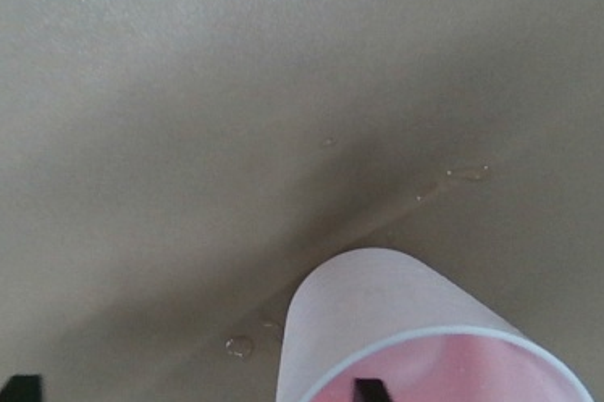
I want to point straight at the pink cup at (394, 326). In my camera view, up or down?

up

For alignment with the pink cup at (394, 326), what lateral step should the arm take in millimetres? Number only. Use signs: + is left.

-44

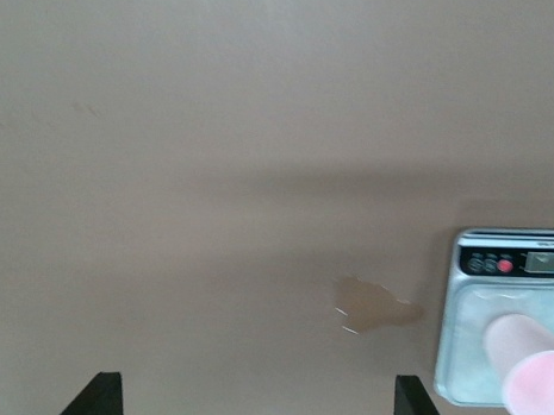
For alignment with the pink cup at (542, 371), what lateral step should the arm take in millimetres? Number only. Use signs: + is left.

-226

